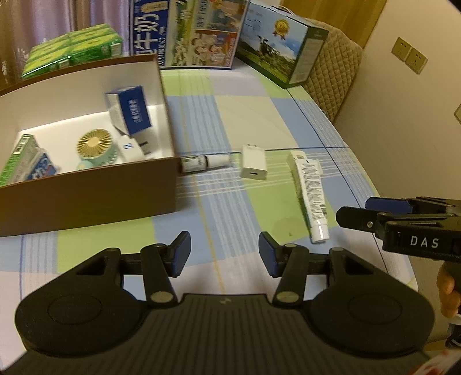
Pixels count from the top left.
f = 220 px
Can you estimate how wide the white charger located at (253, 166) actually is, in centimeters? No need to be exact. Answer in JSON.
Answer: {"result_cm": 4}
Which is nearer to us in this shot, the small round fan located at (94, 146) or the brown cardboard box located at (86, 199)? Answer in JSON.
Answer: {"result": "brown cardboard box"}
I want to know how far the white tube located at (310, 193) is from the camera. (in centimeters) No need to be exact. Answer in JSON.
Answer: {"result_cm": 32}
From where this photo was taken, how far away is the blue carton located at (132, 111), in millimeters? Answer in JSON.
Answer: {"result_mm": 269}
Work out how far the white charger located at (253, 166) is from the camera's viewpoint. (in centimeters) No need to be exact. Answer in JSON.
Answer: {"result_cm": 34}
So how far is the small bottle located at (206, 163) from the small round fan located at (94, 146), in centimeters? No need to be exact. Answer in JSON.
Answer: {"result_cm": 18}
